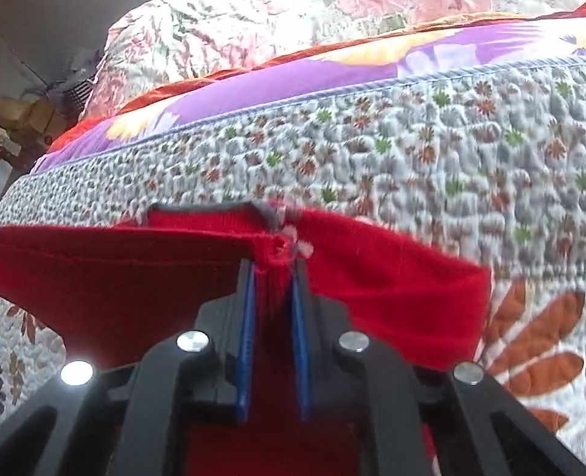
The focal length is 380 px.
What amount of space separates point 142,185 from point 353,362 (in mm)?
392

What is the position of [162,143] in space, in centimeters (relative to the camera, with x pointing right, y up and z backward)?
(-15.2, 10.7, -40.5)

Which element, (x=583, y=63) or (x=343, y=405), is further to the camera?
(x=583, y=63)

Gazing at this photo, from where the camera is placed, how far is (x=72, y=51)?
2.04 metres

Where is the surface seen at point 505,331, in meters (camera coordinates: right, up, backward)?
(0.148, -0.070, -0.226)

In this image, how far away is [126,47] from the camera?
1102 millimetres

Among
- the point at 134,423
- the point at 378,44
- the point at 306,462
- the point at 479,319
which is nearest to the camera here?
the point at 134,423

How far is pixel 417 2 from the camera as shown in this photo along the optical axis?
0.63 metres

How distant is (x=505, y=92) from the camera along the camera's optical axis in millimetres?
221

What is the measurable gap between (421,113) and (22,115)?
243.4 cm

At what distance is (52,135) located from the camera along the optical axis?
2015 mm

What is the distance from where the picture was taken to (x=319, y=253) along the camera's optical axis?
282 millimetres

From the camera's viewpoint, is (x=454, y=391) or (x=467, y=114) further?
(x=467, y=114)

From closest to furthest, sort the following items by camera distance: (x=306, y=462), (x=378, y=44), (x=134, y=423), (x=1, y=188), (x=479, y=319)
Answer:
(x=134, y=423) → (x=306, y=462) → (x=479, y=319) → (x=378, y=44) → (x=1, y=188)

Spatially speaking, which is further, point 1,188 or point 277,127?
point 1,188

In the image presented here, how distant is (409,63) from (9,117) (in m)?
2.41

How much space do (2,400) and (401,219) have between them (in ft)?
2.20

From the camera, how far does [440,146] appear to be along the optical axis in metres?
0.24

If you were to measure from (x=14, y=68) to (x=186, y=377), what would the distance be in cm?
289.1

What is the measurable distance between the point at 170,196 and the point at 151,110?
0.602 feet

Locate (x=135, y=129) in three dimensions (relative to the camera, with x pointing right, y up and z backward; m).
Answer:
(-0.219, 0.146, -0.471)

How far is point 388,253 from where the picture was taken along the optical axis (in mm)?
254

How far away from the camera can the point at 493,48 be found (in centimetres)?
23.8
